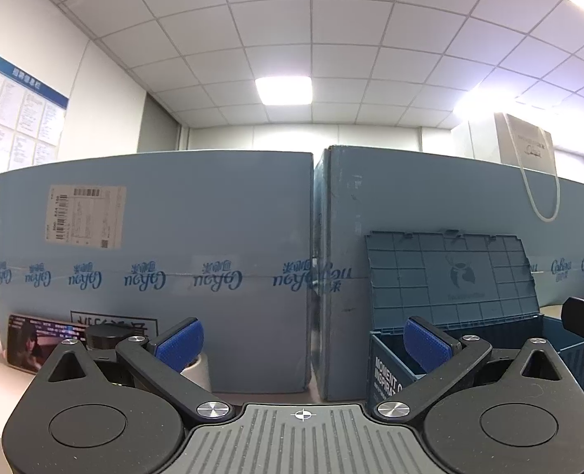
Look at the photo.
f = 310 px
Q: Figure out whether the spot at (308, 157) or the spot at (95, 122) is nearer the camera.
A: The spot at (308, 157)
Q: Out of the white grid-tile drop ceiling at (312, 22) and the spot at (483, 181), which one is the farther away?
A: The white grid-tile drop ceiling at (312, 22)
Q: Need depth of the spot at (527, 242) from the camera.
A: 0.30 metres
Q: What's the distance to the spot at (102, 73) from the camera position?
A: 2.13 metres
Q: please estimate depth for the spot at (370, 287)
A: 0.27 metres
